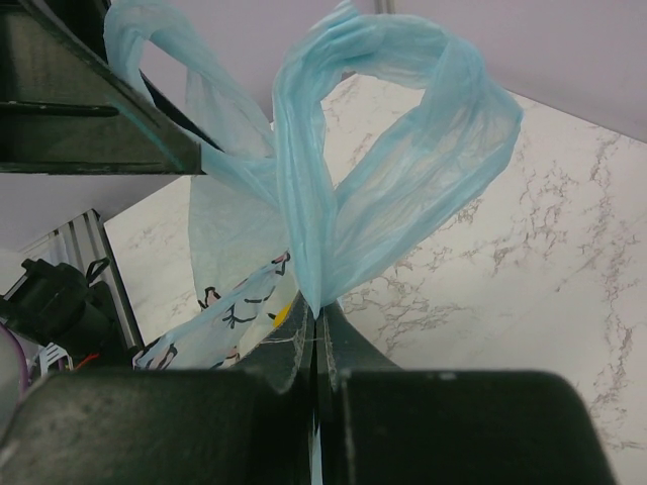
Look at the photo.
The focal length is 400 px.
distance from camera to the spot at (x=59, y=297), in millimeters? about 451 mm
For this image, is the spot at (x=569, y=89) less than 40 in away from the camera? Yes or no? yes
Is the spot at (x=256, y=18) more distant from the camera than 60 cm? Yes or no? yes
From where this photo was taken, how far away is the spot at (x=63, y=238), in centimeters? about 71.9 cm
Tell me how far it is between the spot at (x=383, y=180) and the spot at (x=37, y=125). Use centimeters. about 13.6 cm
